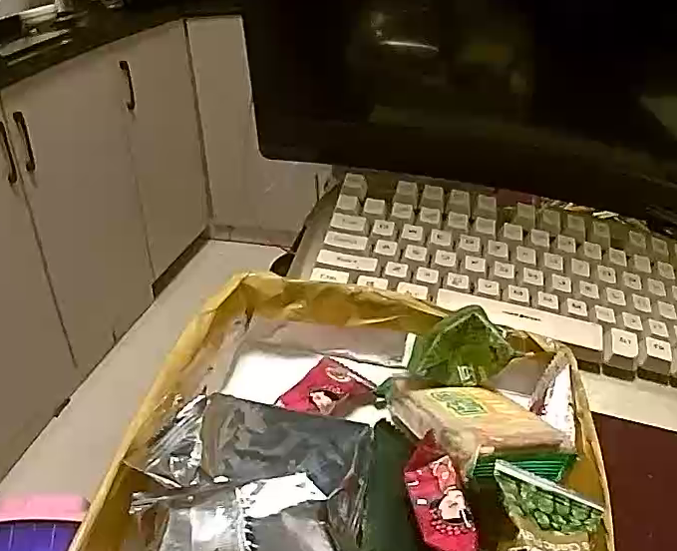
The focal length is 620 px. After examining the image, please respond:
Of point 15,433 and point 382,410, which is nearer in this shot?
point 382,410

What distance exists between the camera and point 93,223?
128.2 centimetres

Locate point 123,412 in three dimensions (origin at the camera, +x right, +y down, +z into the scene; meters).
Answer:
(-0.468, 0.293, 1.260)

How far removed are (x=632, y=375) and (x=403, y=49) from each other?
0.805 feet

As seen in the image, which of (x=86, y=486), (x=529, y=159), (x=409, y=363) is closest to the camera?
(x=409, y=363)

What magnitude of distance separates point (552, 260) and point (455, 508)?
0.227 meters

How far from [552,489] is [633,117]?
281mm

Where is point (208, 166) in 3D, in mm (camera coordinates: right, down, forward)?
(-362, -324, 1753)

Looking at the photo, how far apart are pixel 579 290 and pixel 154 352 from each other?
1235 mm

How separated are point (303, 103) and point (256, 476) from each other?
29.8 cm

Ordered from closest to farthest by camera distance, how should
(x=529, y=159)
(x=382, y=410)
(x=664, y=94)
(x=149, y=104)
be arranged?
(x=382, y=410) → (x=664, y=94) → (x=529, y=159) → (x=149, y=104)

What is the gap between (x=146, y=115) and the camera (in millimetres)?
1430

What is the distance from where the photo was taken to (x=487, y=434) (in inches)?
8.78

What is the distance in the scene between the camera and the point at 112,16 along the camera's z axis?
1386mm

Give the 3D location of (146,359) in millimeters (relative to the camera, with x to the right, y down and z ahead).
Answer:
(-457, 195, 1408)

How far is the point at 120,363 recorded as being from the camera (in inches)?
54.87

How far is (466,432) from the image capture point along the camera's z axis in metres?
0.229

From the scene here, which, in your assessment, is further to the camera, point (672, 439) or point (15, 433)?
point (15, 433)

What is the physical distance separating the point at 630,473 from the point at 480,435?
12.2 cm

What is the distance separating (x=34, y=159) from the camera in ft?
3.511

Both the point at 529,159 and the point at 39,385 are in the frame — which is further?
the point at 39,385

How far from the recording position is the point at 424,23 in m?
0.380

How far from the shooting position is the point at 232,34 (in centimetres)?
153.8
